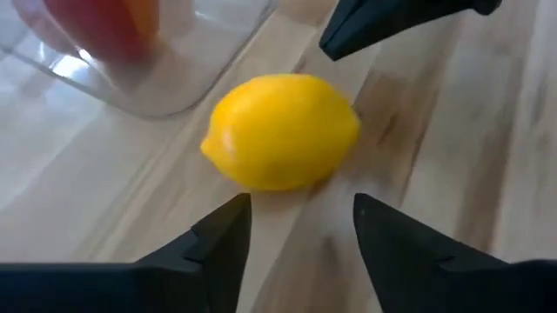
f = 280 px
> Work out how far left or right the lemon at pixel (281, 136) is from the claw. I need it in millimeters.
10 mm left.
> Give the up/down error between the gripper's forward axis and the lemon at pixel (281, 136), measured in the wrist camera view. I need it in millimeters.
25 mm up.
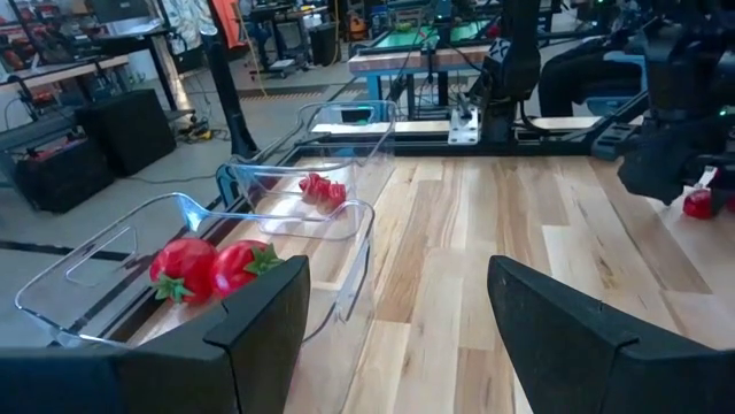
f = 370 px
> Work out how far left or right the tomato at pixel (185, 259) is from the claw. I need it in millimeters.
194 mm left.
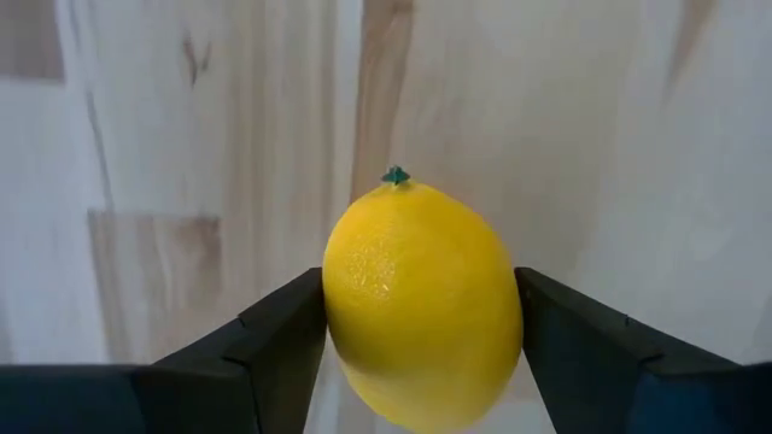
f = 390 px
> Work out how far left or right the lemon at pixel (422, 301) is from the claw. I need it in millimeters.
3 mm left.
